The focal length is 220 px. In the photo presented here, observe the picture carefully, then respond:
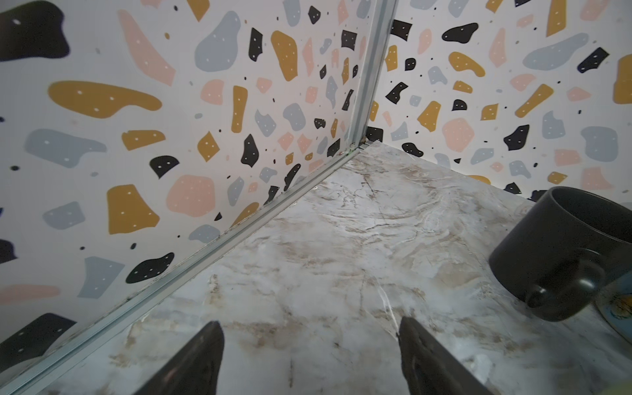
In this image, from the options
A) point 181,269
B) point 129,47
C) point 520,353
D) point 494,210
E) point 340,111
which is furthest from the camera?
point 340,111

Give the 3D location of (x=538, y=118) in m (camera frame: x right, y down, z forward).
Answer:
(0.381, -0.140, 0.373)

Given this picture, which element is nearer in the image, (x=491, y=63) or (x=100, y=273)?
(x=100, y=273)

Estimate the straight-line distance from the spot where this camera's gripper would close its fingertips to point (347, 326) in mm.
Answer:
124

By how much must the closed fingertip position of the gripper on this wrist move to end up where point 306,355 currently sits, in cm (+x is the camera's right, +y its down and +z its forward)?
(-0.4, 6.2, 8.8)

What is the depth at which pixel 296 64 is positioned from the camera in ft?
1.040

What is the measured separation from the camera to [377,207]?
1.100 ft

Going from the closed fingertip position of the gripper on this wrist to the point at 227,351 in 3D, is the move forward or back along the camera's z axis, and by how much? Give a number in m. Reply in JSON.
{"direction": "forward", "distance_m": 0.084}

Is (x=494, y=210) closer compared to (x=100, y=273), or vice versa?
(x=100, y=273)

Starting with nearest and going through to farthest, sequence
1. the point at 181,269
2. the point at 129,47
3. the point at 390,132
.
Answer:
the point at 129,47 < the point at 181,269 < the point at 390,132

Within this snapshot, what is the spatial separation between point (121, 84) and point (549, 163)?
60.8cm

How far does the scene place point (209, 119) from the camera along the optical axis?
0.808ft

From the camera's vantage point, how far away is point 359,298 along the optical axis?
0.733 ft

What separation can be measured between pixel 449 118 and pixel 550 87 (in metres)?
0.139

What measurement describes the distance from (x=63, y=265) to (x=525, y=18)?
63.6cm

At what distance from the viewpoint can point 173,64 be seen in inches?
7.88

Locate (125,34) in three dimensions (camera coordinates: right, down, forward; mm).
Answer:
(-141, -123, 169)

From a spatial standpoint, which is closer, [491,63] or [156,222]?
[156,222]

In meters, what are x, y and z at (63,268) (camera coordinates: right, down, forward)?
(-0.215, 0.049, 0.191)

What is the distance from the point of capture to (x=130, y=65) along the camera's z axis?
0.177 meters

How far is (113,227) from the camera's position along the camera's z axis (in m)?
0.210

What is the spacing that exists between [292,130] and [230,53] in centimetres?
14.5

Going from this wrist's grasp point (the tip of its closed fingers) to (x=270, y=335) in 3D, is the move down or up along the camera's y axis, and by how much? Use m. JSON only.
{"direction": "down", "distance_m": 0.052}

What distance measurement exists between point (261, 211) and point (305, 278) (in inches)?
6.65

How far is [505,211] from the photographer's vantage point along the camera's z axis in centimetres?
36.5

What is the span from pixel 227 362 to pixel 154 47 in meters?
0.247

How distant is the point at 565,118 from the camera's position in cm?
35.6
